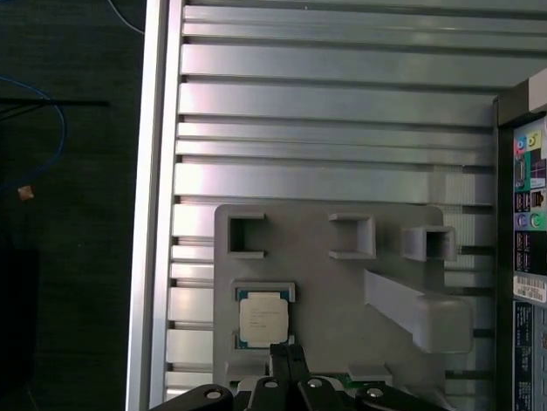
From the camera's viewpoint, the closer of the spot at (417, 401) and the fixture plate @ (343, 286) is the spot at (417, 401).
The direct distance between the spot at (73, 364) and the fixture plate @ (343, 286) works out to 119.9 cm.
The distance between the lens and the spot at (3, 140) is 119.1 cm.
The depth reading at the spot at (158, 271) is 32.7 cm.
